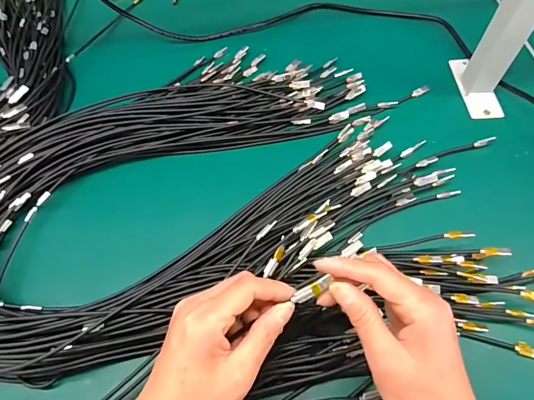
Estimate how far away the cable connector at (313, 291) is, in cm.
25.6
